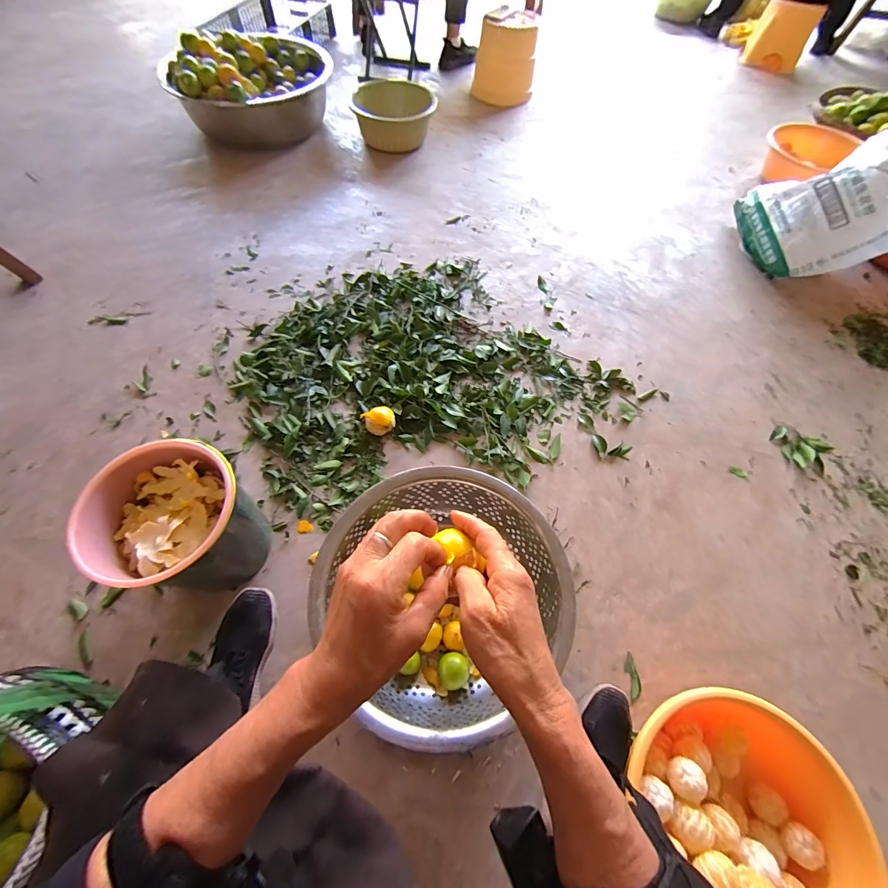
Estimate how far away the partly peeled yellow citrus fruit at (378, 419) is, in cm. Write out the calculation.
Endpoints: (363, 421), (395, 421)
Actual size ~ 7.5 cm
Size in the image = 395 - 363 = 32 px
Focal length ~ 390 px
Distance from the camera = focal length * actual size / size in the image = 390 * 7.5 / 32 = 91.4 cm
